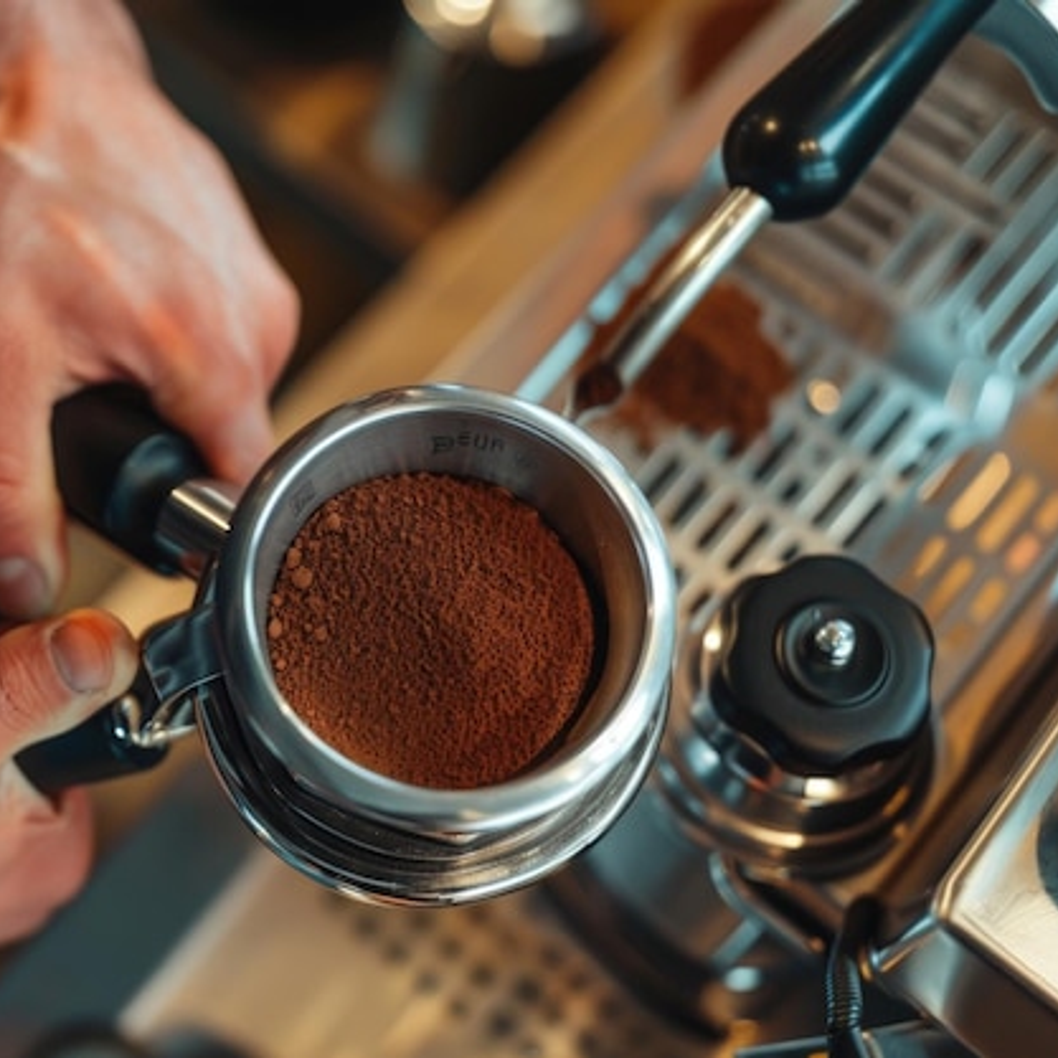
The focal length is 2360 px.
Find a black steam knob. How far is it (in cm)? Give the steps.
Position in the image: (823, 666)
Endpoints: (721, 620), (929, 711)
Apparent size = sqrt((929 - 721)^2 + (711 - 620)^2) = 227 px
True size ≈ 4.9 cm
Depth = focal length * true size / apparent size = 2360 * 4.9 / 227 = 50.9 cm
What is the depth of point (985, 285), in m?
0.590
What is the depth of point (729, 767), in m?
0.529
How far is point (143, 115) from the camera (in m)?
0.651
